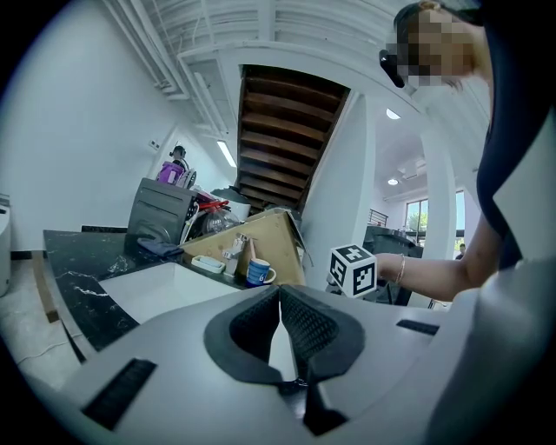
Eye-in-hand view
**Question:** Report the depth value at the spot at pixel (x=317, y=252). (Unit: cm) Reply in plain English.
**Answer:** Close to 129.8 cm.

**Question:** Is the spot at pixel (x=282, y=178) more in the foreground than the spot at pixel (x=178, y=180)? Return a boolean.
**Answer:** False

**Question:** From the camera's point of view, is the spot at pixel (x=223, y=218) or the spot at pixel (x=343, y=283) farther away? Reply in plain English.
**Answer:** the spot at pixel (x=223, y=218)

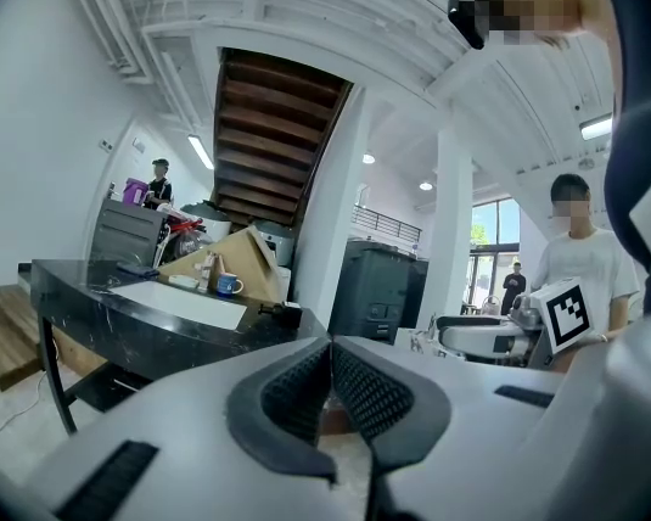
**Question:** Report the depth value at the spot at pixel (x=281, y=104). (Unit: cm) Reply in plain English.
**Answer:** Close to 144.8 cm.

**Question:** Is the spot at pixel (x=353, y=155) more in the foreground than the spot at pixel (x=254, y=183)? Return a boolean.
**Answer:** True

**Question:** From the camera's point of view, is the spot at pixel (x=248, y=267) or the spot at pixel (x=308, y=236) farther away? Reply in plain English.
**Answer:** the spot at pixel (x=308, y=236)

